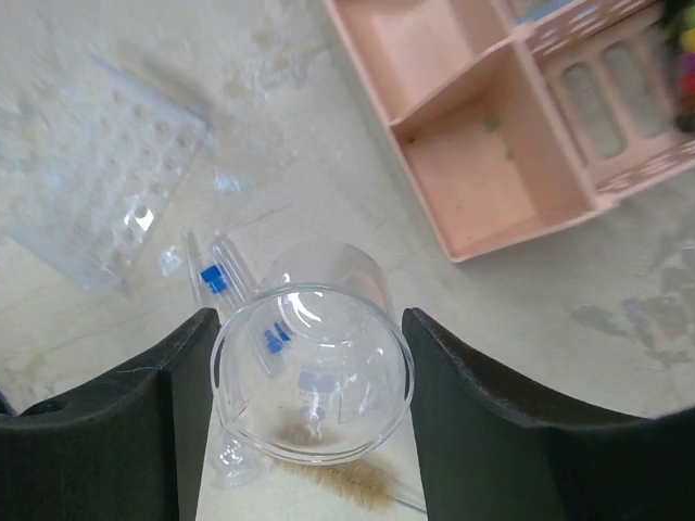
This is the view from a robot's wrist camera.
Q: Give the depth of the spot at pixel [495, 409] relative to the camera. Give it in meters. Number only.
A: 0.073
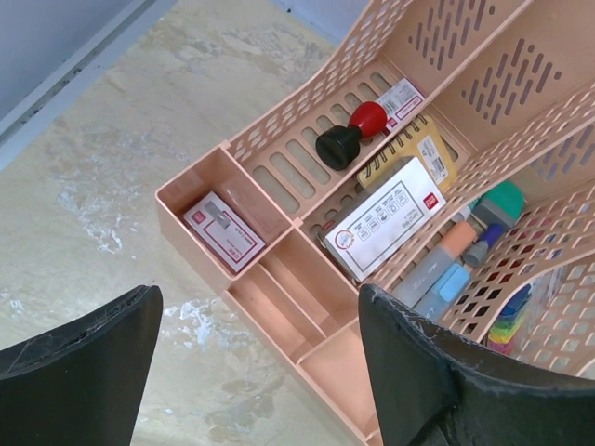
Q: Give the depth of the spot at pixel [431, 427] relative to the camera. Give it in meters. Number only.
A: 0.081
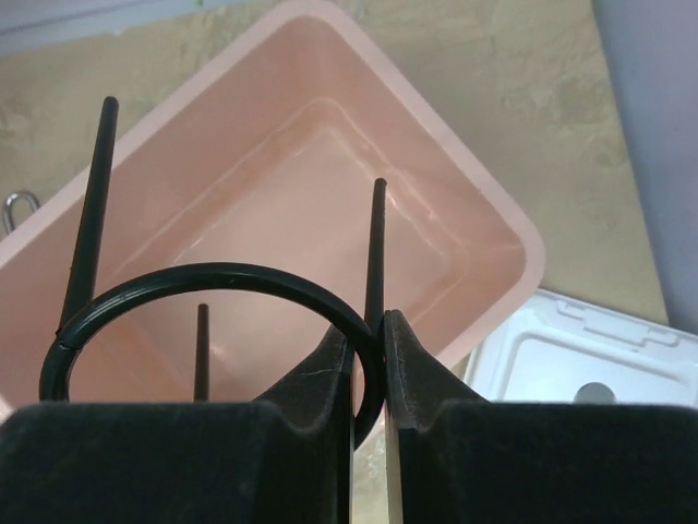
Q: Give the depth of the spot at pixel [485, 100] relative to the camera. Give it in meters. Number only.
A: 0.406
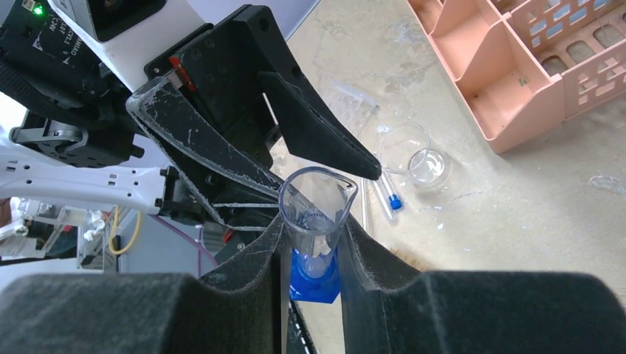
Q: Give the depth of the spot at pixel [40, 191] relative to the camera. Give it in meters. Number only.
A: 0.398
